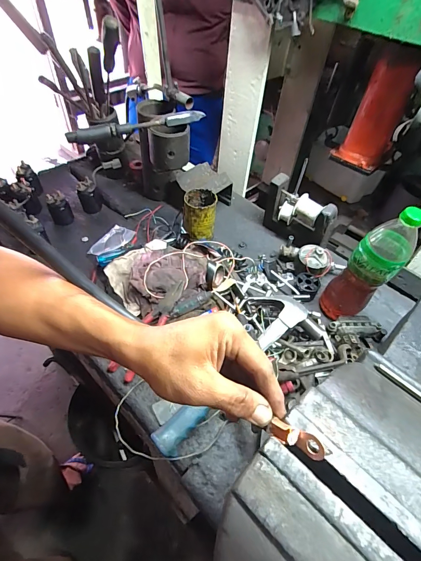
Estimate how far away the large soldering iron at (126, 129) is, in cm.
63.7
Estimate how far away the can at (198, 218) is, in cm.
72.5
